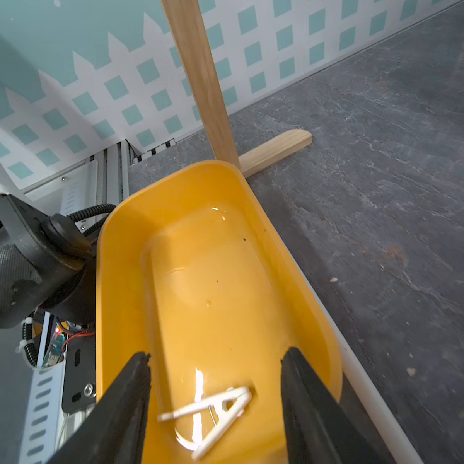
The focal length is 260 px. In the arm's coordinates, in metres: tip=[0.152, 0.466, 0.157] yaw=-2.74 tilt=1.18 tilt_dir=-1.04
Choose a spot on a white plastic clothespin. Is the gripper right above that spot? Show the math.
White plastic clothespin: at (239, 395)
Spot straight below the gripper: (267, 417)
Gap right in the picture ≈ -0.020 m
Gap up in the picture ≈ 0.014 m
Picture right, in the arm's axes = (cos(yaw), sin(yaw)) = (cos(-2.74), sin(-2.74)) = (-0.920, -0.391)
Picture up, in the arm's axes = (-sin(yaw), cos(yaw)) = (0.391, -0.920)
Move = gap right · picture right + gap up · picture up = -0.020 · (-0.920, -0.391) + 0.014 · (0.391, -0.920) = (0.024, -0.005) m
Goal = tip + move = (0.152, 0.466) + (0.024, -0.005) = (0.176, 0.461) m
Length of the move = √(0.024² + (-0.005)²) = 0.025 m
Lined up (within 0.02 m)? 0.025 ≥ 0.02, so no
